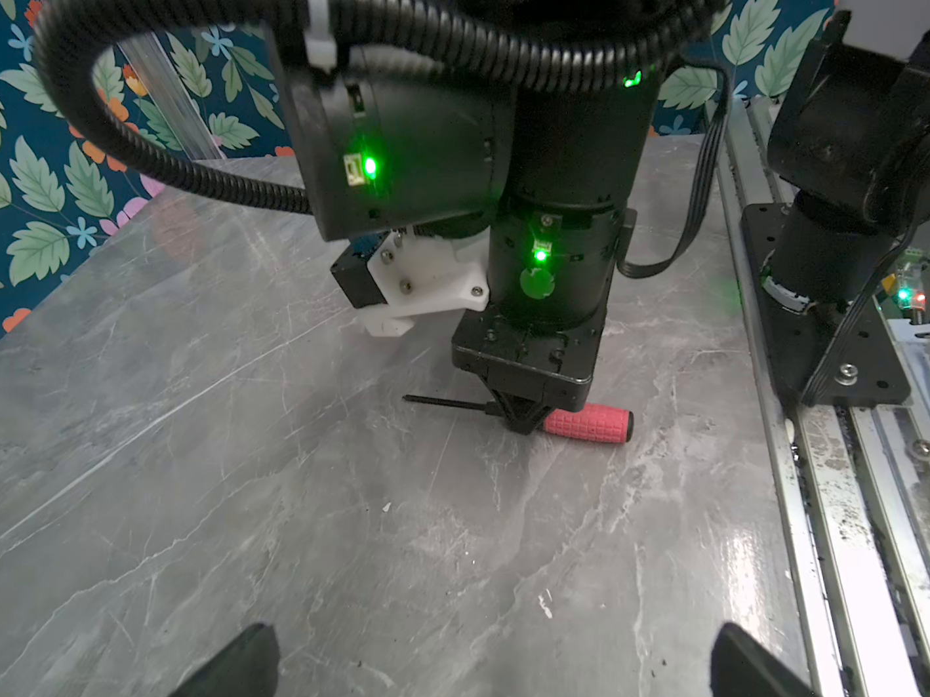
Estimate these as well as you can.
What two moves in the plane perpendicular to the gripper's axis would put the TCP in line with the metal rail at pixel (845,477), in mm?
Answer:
199 mm to the right, then 67 mm down
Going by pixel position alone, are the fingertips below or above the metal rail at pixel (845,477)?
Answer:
below
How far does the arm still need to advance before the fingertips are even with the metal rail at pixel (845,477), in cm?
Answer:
approximately 14.5 cm
